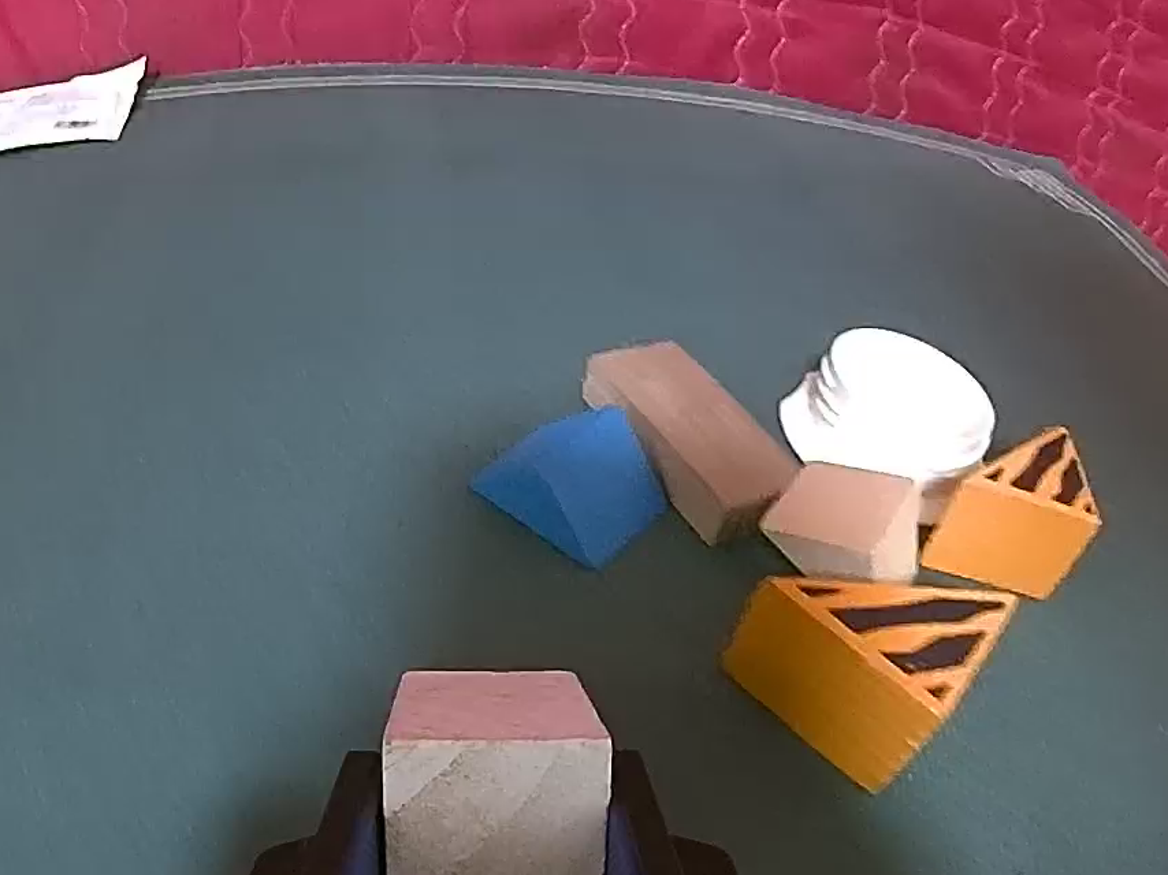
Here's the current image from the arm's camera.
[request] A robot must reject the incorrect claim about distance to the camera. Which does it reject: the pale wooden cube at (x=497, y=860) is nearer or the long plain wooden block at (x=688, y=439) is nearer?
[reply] The long plain wooden block is nearer.
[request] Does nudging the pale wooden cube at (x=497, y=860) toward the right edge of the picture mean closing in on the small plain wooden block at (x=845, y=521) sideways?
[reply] Yes.
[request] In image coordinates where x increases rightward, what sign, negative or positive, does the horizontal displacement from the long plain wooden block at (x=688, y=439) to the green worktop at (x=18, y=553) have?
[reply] Negative.
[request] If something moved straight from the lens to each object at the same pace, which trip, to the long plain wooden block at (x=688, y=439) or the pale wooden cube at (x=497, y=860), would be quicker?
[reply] The pale wooden cube.
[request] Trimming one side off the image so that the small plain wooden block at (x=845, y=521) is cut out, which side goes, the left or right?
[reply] Right.
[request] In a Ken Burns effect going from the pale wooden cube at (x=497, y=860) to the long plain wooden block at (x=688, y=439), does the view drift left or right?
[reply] Right.
